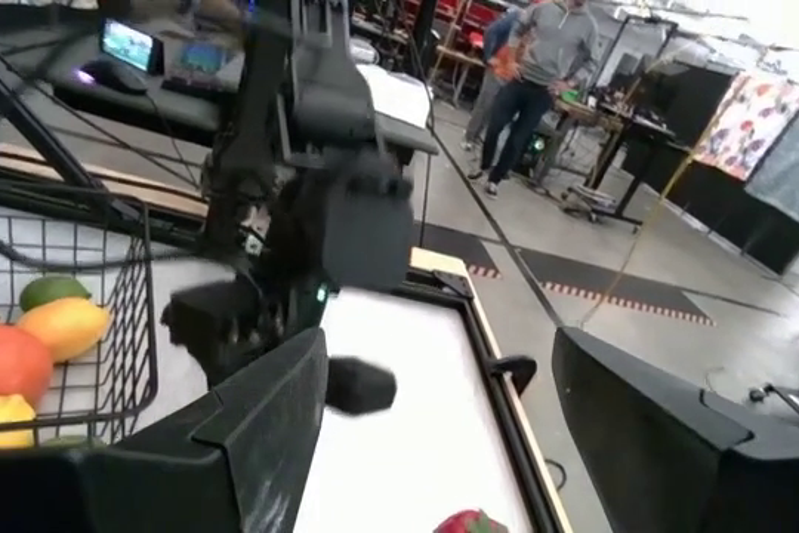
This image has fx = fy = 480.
The lateral correction needed for the yellow fruit at pixel (x=67, y=323) is to the left.
